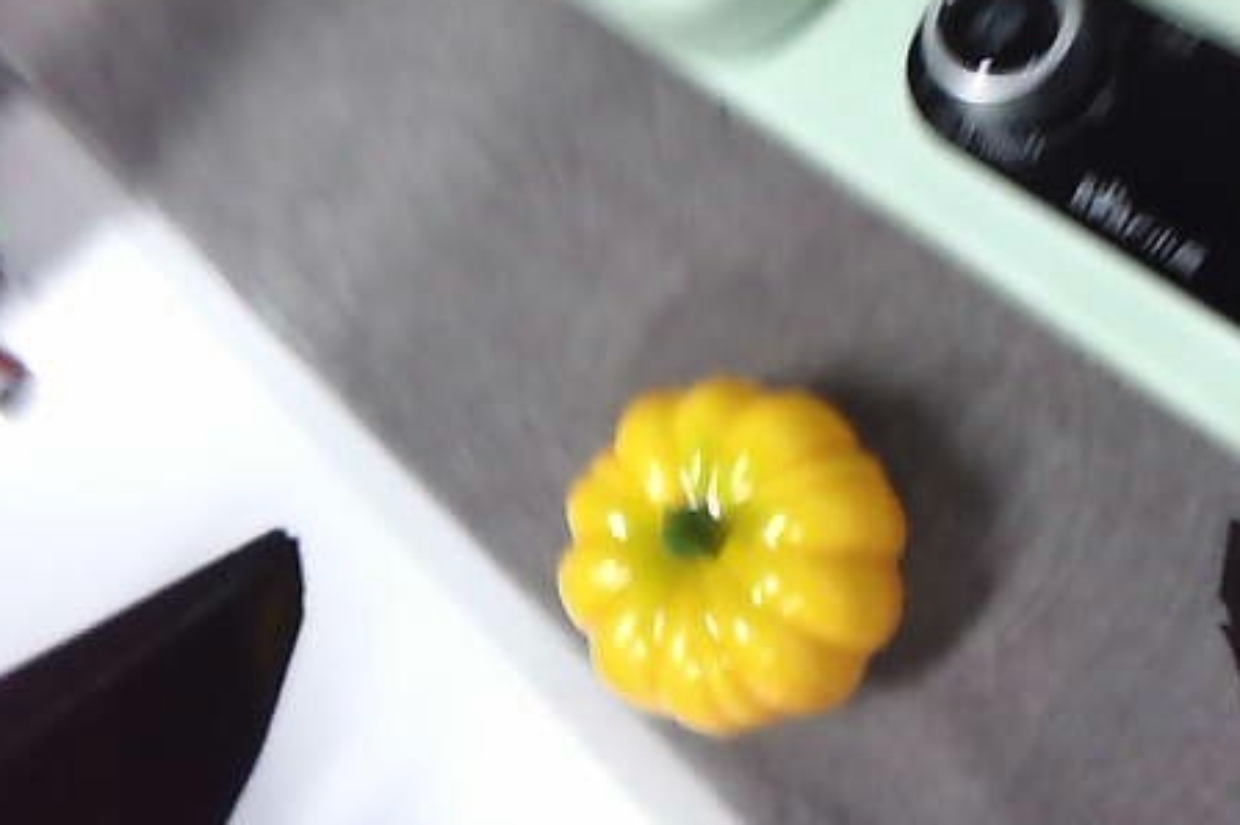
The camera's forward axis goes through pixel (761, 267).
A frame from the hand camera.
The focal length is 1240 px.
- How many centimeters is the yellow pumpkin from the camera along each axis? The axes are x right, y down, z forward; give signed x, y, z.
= -0.7, 6.7, 27.7
